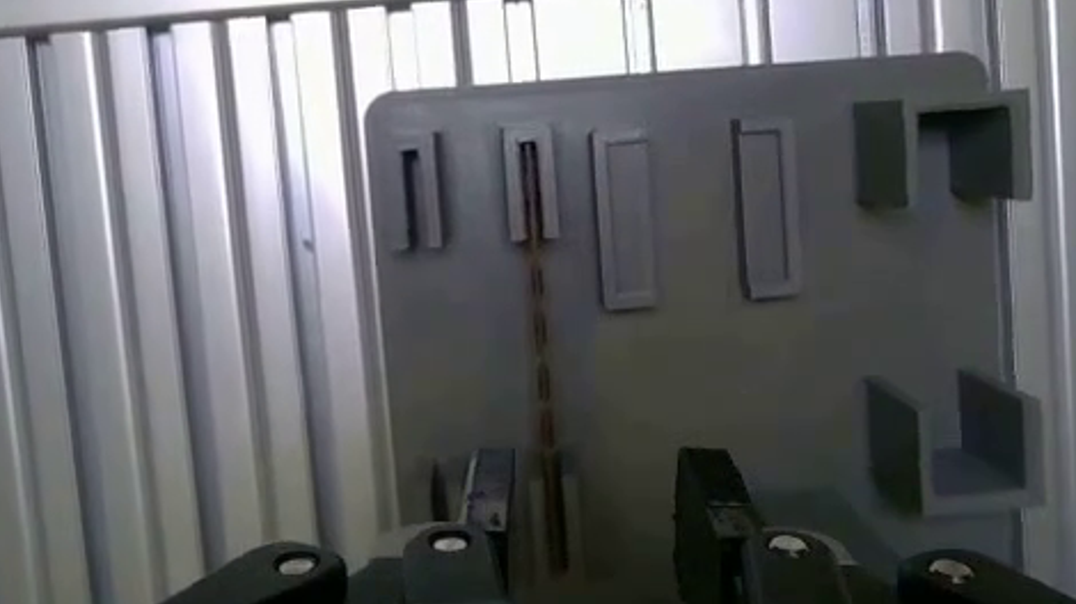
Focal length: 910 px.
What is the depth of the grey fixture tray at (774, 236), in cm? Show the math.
Actual span: about 20.7 cm
Edge pixels: (391, 407), (1000, 363)
Span in pixels = sqrt((1000 - 391)^2 + (407 - 363)^2) = 611 px
Depth = focal length * actual span / span in pixels = 910 * 20.7 / 611 = 30.8 cm
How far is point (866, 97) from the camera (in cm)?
29.8
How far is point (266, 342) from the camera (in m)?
0.30
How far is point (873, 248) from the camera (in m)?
0.30
